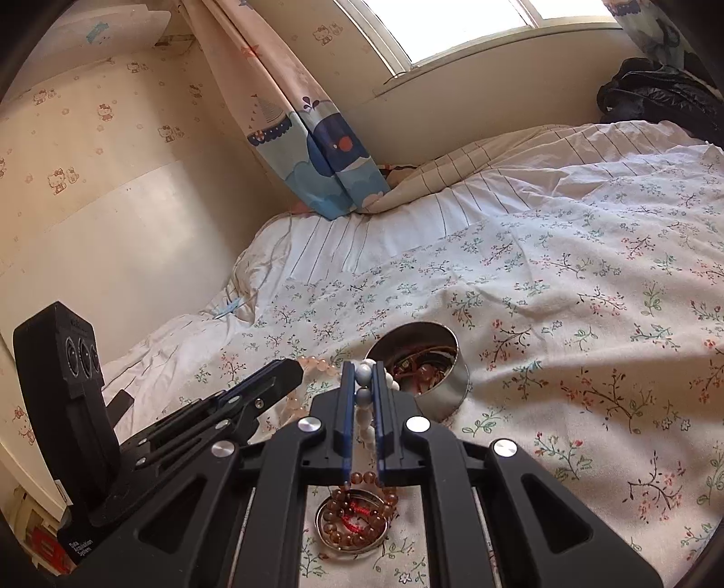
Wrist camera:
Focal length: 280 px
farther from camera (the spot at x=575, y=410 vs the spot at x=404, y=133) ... the spot at x=404, y=133
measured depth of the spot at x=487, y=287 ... 302 mm
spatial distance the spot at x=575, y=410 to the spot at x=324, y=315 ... 447 mm
